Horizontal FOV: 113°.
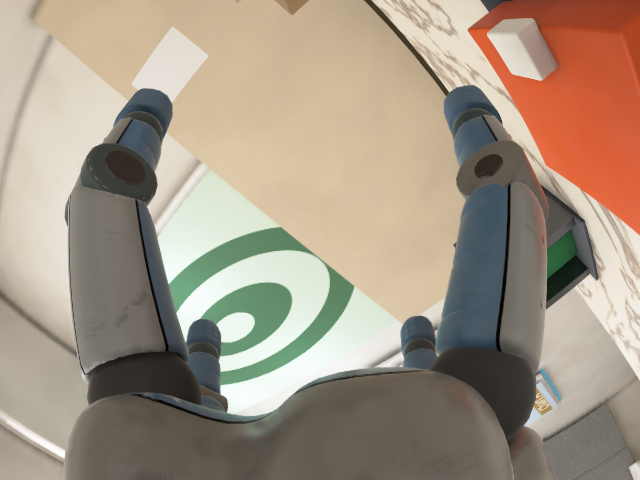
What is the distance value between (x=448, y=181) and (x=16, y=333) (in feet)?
6.36

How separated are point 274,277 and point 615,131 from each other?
90.7 centimetres

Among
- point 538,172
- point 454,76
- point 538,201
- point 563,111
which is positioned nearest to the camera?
point 538,201

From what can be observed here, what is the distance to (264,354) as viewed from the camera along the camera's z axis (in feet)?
3.80

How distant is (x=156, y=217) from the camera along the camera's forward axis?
0.90 metres

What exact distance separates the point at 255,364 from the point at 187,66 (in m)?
1.06

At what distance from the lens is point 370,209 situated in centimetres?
76.6

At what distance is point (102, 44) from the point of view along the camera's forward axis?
0.51 m

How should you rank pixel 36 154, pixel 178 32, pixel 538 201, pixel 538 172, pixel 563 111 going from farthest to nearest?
pixel 36 154 > pixel 178 32 > pixel 538 172 > pixel 563 111 > pixel 538 201

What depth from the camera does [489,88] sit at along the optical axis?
1.178ft

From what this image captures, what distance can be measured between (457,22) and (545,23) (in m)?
0.23

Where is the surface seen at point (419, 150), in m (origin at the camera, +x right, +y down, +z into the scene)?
(0.224, -0.201, 0.686)

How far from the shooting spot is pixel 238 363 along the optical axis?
1190 mm

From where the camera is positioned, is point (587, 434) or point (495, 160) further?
point (587, 434)

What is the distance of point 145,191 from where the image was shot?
7.2 centimetres

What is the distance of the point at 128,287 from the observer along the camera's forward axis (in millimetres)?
52

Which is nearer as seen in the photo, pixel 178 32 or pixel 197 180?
pixel 178 32

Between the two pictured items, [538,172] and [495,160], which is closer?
[495,160]

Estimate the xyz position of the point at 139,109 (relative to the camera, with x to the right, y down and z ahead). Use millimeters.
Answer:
(-64, -46, 96)

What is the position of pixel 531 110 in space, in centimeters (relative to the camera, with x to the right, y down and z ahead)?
(15.3, -9.4, 18.7)

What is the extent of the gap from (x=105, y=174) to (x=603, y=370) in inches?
119.52

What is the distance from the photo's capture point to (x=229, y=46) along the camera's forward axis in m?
0.55

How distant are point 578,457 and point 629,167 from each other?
378.6 centimetres
